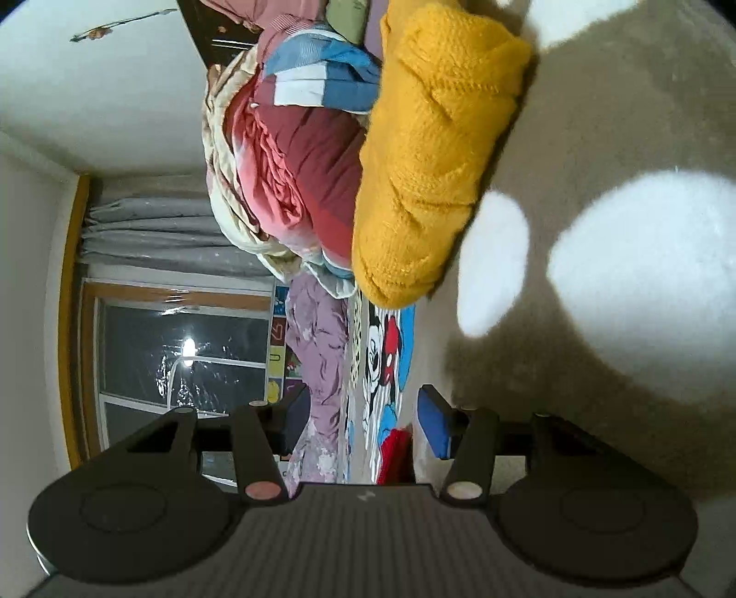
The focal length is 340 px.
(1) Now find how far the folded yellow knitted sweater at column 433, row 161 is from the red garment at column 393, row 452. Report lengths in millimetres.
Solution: Close to 177 millimetres.
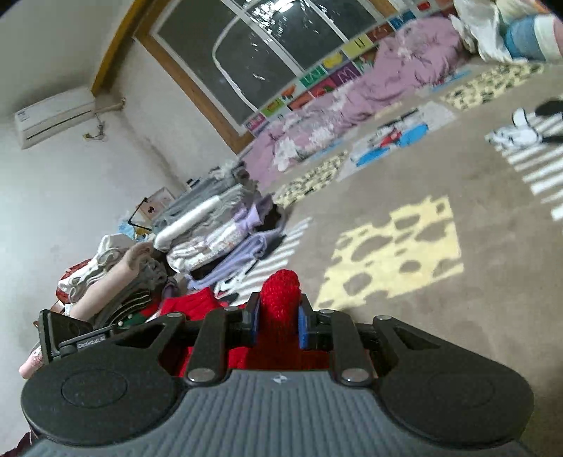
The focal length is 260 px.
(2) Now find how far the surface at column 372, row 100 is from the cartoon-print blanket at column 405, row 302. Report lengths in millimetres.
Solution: Close to 1146 millimetres.
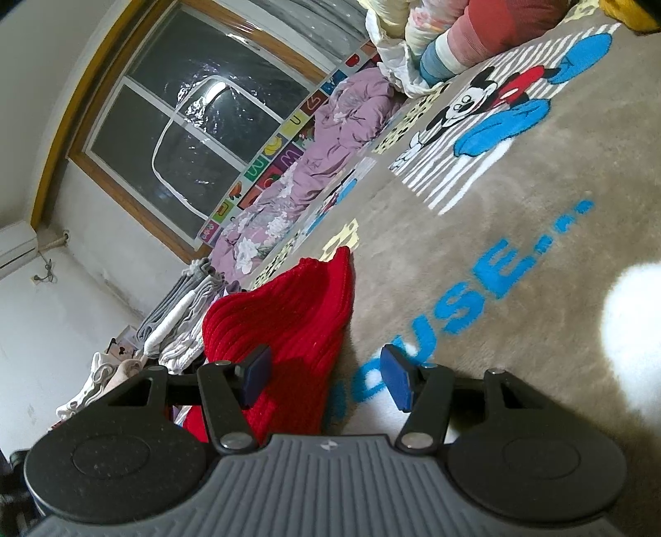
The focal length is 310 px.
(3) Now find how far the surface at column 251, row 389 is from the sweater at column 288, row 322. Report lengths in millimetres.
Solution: Close to 92 millimetres.
